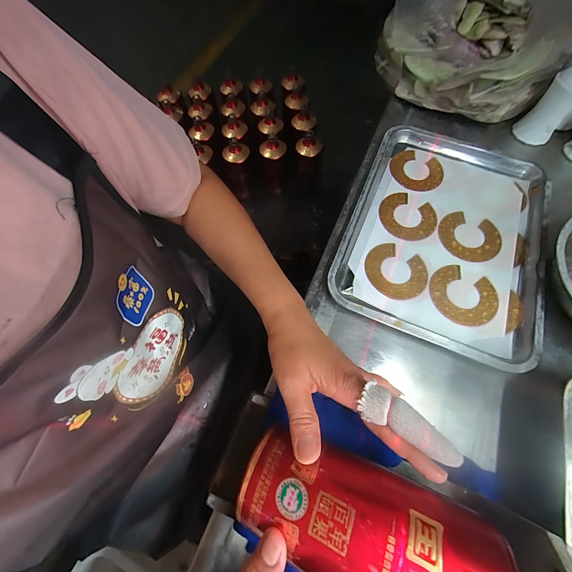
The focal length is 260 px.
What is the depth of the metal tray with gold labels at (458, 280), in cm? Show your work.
Edges: (328, 269), (542, 348)
Physical span ~ 32.7 cm
Apparent span = sqrt((542 - 328)**2 + (348 - 269)**2) = 228 px
Depth = focal length * physical span / apparent span = 260 * 32.7 / 228 = 37.3 cm
